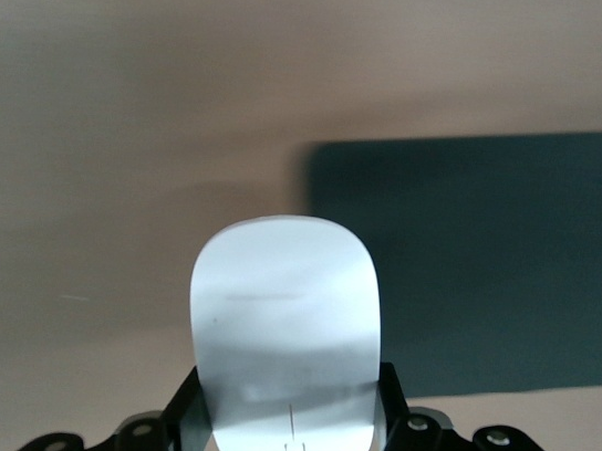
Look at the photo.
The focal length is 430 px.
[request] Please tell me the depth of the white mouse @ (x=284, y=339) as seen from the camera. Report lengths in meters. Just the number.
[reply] 0.136
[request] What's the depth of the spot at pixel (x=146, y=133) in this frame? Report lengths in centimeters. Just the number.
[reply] 17.4
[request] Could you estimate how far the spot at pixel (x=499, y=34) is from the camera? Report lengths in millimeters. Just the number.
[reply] 156
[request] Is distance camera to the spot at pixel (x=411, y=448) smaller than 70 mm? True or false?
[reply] False.
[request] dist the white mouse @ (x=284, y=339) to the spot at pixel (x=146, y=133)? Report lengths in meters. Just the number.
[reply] 0.100
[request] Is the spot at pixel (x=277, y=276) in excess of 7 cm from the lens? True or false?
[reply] True.
